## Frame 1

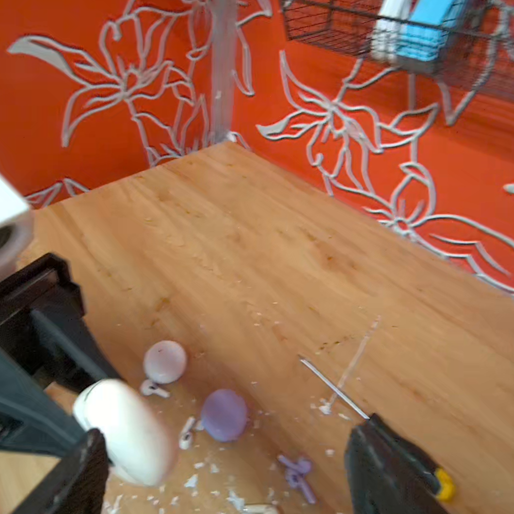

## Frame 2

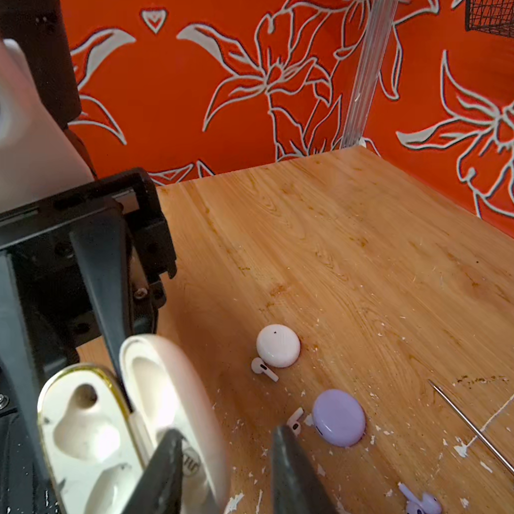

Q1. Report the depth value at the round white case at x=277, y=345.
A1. roughly 37.7 cm

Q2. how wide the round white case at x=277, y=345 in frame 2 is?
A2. roughly 4.9 cm

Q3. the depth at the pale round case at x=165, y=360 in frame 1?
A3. roughly 39.5 cm

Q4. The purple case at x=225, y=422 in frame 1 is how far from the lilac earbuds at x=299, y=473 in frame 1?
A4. roughly 8.6 cm

